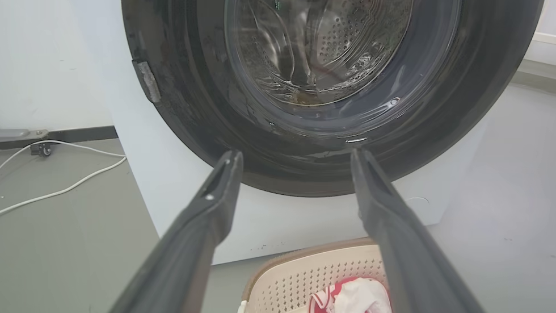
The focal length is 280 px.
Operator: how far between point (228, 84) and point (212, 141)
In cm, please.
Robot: 7.9 centimeters
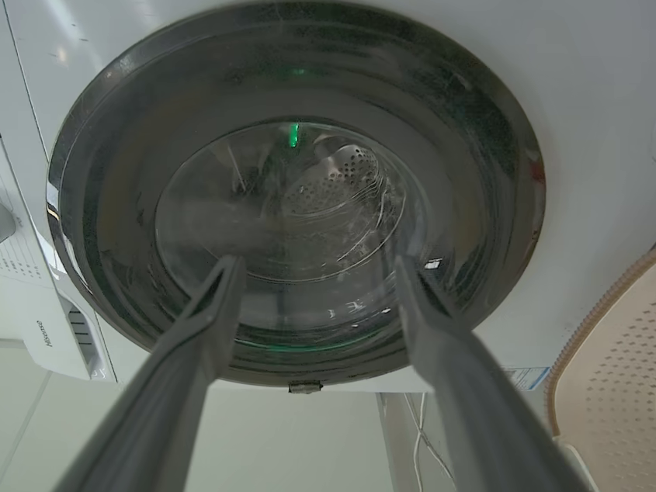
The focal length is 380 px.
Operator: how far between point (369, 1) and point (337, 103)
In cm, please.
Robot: 8.1 centimeters
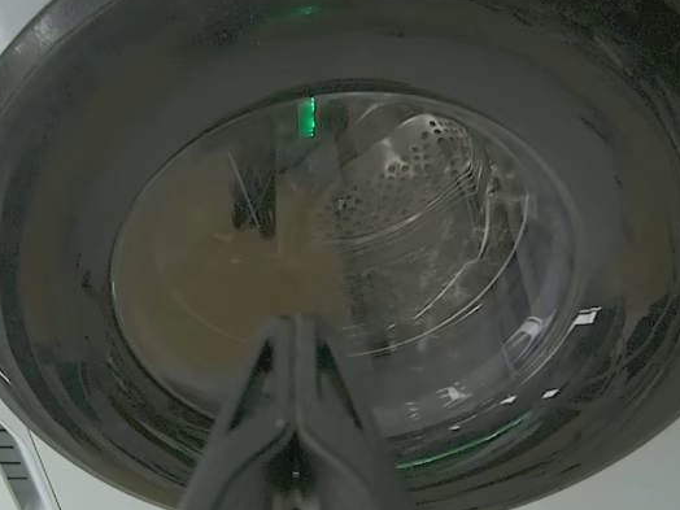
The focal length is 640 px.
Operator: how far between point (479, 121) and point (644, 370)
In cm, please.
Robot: 22.0 centimeters
